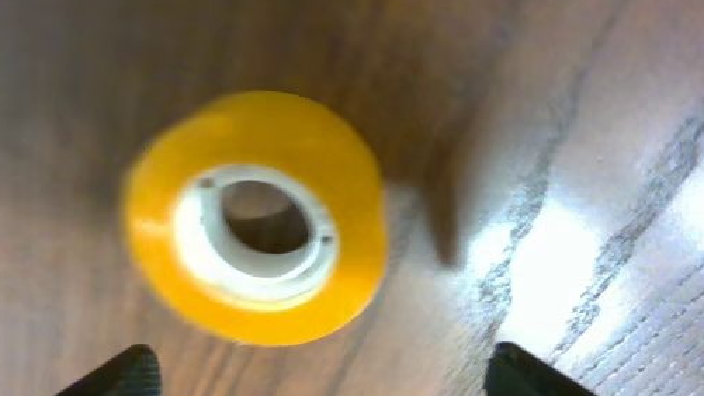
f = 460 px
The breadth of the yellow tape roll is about 0.056 m.
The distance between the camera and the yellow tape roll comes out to 0.103 m.
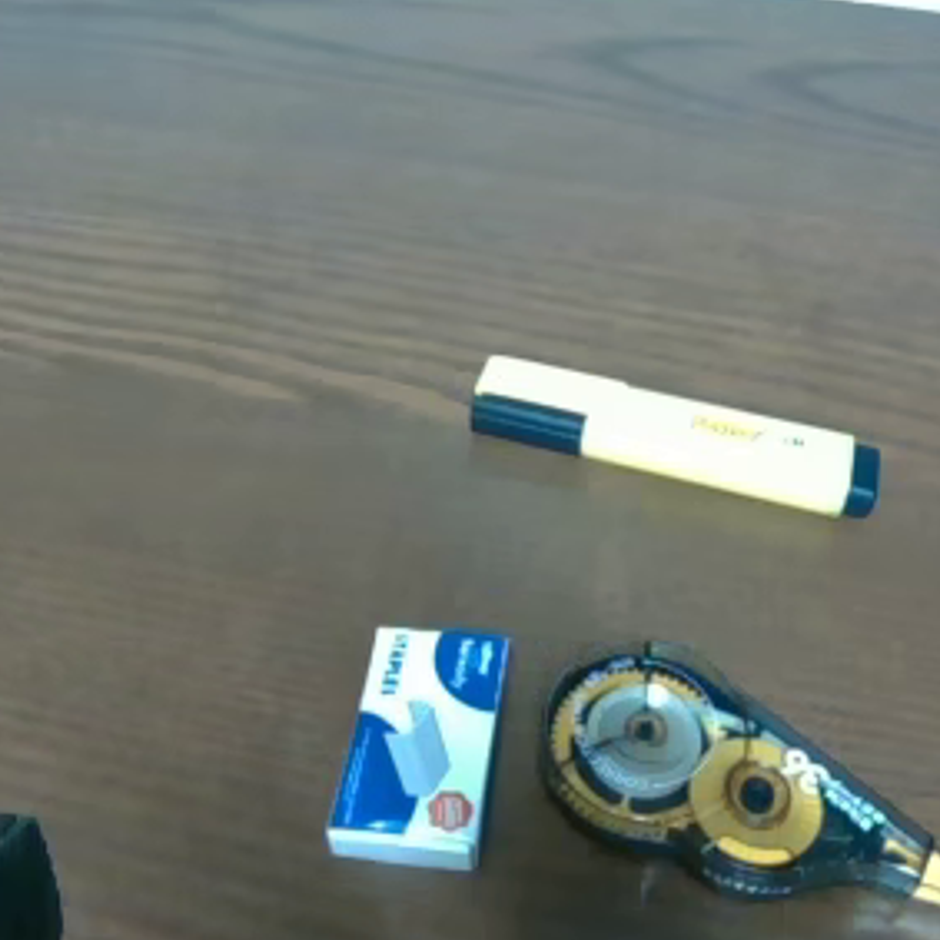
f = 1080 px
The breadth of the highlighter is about 0.023 m.
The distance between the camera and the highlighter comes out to 0.301 m.
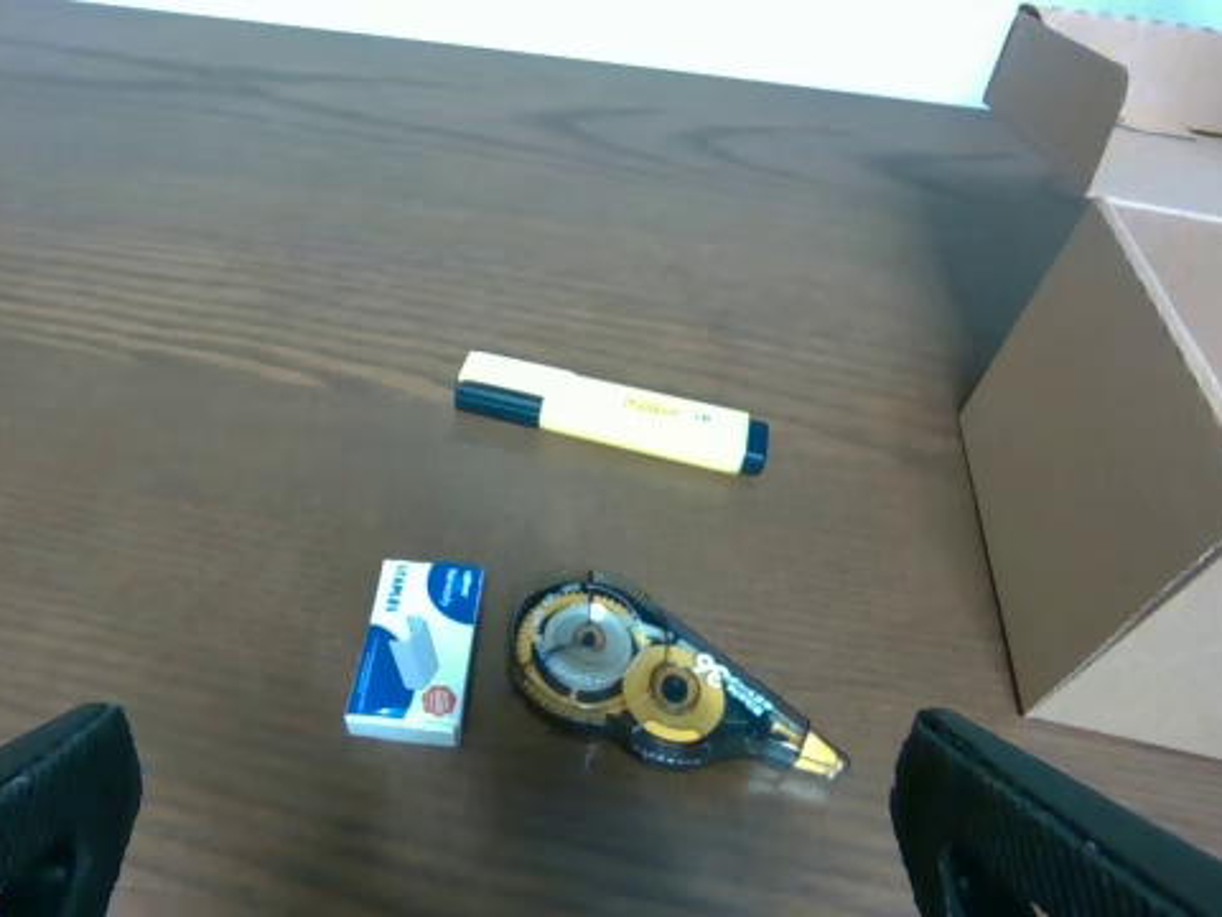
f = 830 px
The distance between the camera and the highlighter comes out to 0.308 m.
